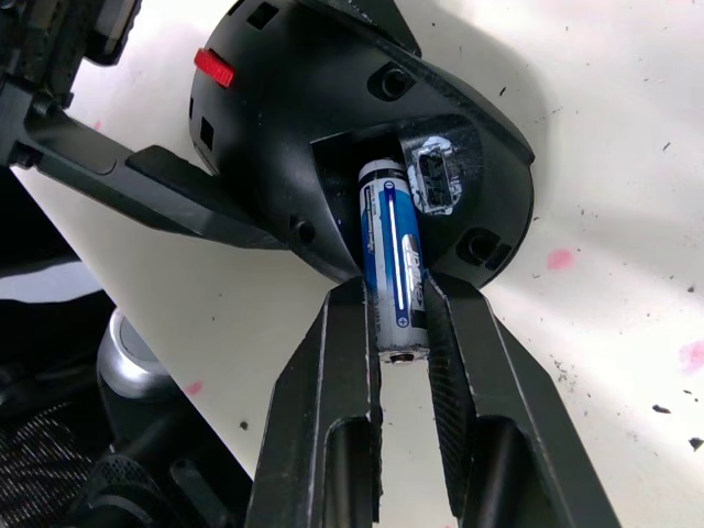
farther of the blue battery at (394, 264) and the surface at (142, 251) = the surface at (142, 251)
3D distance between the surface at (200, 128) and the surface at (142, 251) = 6.5cm
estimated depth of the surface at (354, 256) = 10.6cm
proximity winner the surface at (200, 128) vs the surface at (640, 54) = the surface at (640, 54)
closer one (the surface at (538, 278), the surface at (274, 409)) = the surface at (274, 409)
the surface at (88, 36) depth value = 11.4cm
